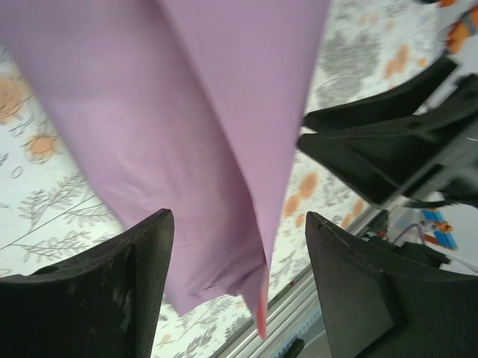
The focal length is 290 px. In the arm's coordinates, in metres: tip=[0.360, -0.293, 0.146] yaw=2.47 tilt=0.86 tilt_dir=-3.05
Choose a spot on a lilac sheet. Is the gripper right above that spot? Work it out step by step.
Lilac sheet: pixel (173, 98)
Spot straight below the gripper: (139, 164)
Gap right in the picture ≈ 0.035 m
Gap up in the picture ≈ 0.053 m
Picture right, in the arm's axes = (cos(yaw), sin(yaw)) = (cos(2.47), sin(2.47)) = (-0.783, 0.622)
Picture up, in the arm's axes = (-sin(yaw), cos(yaw)) = (-0.622, -0.783)
Move = gap right × picture right + gap up × picture up = 0.035 × (-0.783, 0.622) + 0.053 × (-0.622, -0.783) = (-0.060, -0.020) m
New position = tip + move = (0.360, -0.293) + (-0.060, -0.020) = (0.300, -0.313) m
Distance to move = √((-0.060)² + (-0.020)²) = 0.063 m
Lined up (within 0.02 m)? 0.063 ≥ 0.02, so no
